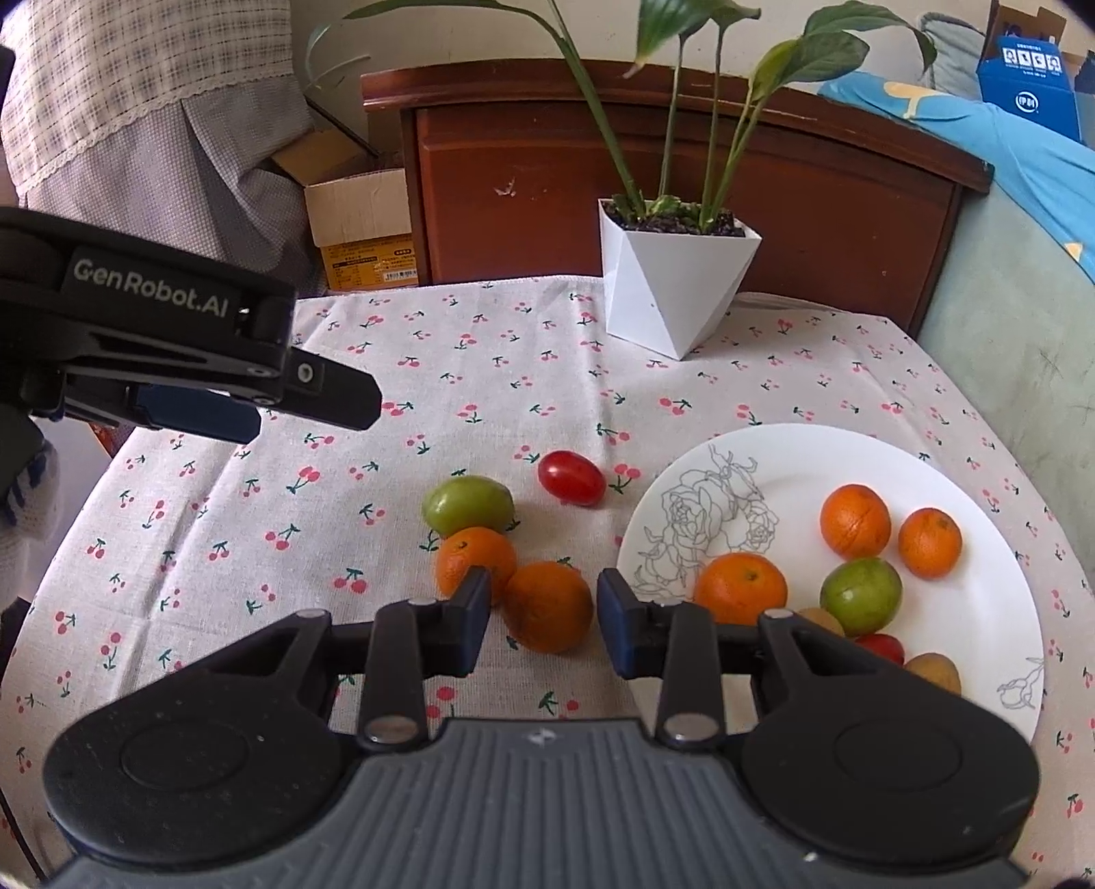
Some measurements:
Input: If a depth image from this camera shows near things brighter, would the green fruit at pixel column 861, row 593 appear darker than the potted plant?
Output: no
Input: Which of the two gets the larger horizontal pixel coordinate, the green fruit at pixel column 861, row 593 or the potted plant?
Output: the green fruit
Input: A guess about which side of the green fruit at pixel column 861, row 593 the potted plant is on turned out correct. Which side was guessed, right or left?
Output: left
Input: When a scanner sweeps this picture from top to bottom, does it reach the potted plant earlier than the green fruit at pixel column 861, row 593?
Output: yes
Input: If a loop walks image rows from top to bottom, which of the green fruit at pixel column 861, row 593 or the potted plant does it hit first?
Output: the potted plant
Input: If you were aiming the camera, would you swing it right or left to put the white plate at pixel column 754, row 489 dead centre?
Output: right
